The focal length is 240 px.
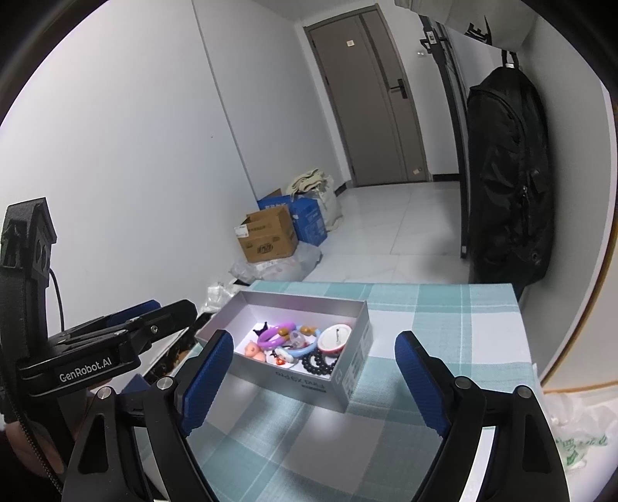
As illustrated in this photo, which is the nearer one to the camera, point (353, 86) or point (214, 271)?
point (214, 271)

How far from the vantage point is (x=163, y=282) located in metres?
0.894

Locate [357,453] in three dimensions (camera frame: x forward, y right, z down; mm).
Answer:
(152, 35, 153)

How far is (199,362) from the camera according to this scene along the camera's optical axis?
0.081 m

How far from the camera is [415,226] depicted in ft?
4.531

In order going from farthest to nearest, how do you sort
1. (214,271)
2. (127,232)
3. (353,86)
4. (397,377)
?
(353,86), (214,271), (127,232), (397,377)

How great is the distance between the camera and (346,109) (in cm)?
203.1

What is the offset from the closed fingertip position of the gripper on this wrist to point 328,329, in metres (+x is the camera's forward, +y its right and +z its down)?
(0.134, 0.015, 0.033)

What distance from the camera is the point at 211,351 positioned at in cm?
8.8

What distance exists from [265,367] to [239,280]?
1.092 meters

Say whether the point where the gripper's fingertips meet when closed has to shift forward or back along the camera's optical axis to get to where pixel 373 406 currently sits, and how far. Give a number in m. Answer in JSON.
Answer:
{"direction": "forward", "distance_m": 0.060}

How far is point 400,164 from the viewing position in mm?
2147

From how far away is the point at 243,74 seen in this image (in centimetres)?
113.9

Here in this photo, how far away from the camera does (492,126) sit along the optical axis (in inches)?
9.75

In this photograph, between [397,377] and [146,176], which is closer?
[397,377]

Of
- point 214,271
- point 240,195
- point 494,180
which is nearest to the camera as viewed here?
point 494,180

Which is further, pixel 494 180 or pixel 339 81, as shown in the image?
pixel 339 81

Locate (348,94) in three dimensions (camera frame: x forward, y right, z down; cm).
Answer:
(191.0, 34.2, -175.1)

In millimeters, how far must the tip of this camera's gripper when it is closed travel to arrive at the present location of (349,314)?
125

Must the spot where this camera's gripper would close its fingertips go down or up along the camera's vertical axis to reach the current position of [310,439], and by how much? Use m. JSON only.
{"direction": "down", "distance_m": 0.118}

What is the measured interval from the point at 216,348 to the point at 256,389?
0.182m

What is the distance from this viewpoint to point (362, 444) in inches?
6.23

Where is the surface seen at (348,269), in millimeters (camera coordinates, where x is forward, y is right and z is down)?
(1185, 168, 6)

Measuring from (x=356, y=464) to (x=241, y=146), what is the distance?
147.0 centimetres

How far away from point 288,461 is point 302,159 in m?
1.941

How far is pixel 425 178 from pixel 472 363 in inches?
93.13

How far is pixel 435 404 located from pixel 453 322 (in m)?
0.210
